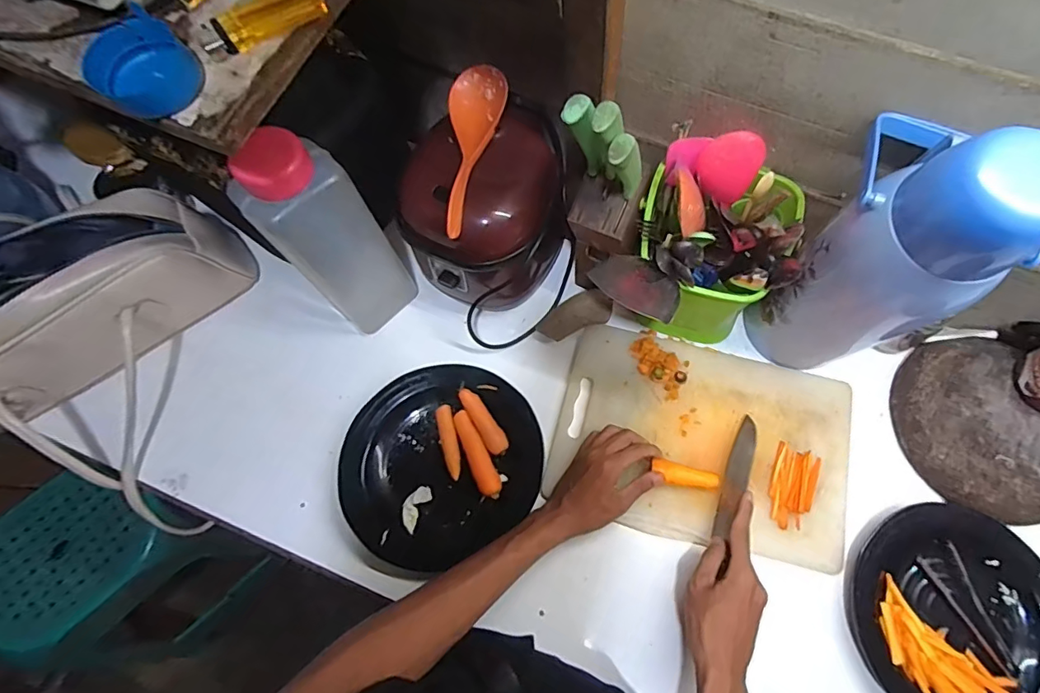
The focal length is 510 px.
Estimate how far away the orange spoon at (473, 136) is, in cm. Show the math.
Edge pixels: (502, 73), (446, 234)
Actual span across the line of sight: about 17.7 cm
Span in pixels = sqrt((502 - 446)^2 + (234 - 73)^2) = 170 px
Distance from the camera = focal length * actual span / span in pixels = 510 * 17.7 / 170 = 53.1 cm
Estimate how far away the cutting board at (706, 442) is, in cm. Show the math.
Edge pixels: (558, 413), (847, 480)
Actual span across the line of sight: about 36.3 cm
Span in pixels = sqrt((847 - 558)^2 + (480 - 413)^2) = 297 px
Distance from the camera = focal length * actual span / span in pixels = 510 * 36.3 / 297 = 62.3 cm
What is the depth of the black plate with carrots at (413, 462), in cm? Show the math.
Edge pixels: (437, 365), (437, 574)
Actual span across the line of sight: about 24.8 cm
Span in pixels = 574 - 365 = 209 px
Distance from the camera = focal length * actual span / span in pixels = 510 * 24.8 / 209 = 60.5 cm
